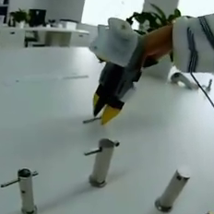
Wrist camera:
Prompt: distance camera the surface at 83,31
Measure in inches. Write numbers in words.
Response: One hundred twenty-six inches

Prompt: Using depth, how far is the surface at 83,31 from the surface at 80,155? Measure in inches. Write numbers in words.
Response: One hundred twenty-eight inches

Prompt: Tell me how far into the scene the surface at 157,105 sits, measured from the camera. Measure in inches. Write numbers in words.
Response: Twenty-two inches

Prompt: What's the camera's distance to the surface at 44,133? Measure in inches. Write numbers in words.
Response: Thirteen inches

Prompt: Which is at less depth: the surface at 74,68 or the surface at 80,155?
Response: The surface at 80,155

Prompt: Please report the distance between the lens and the surface at 32,26. Measure in inches. Write numbers in words.
Response: One hundred twenty-nine inches

Prompt: What distance separates the surface at 108,183 from the camera? Measure in inches. Write numbers in words.
Response: Ten inches

